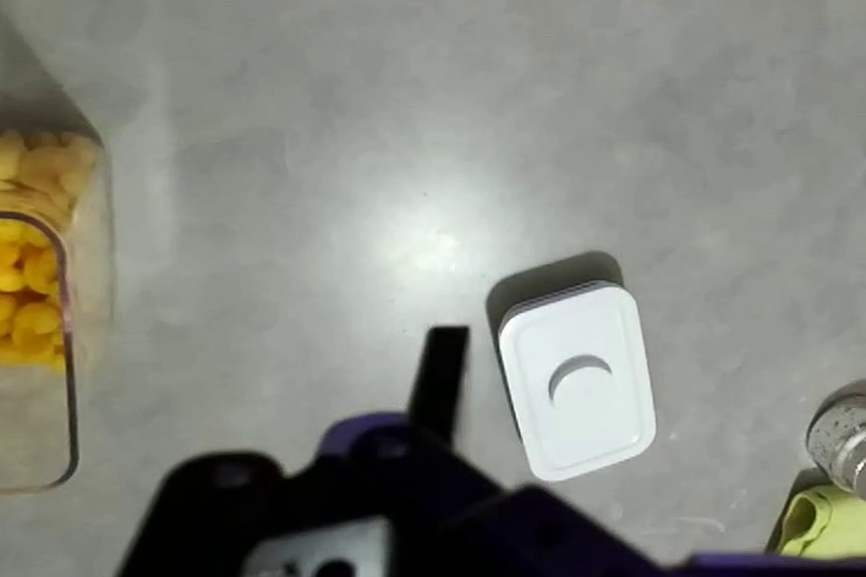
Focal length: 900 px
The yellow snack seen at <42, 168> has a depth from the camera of 49.4 cm.
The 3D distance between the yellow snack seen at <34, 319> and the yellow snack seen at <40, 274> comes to 2.8 cm.
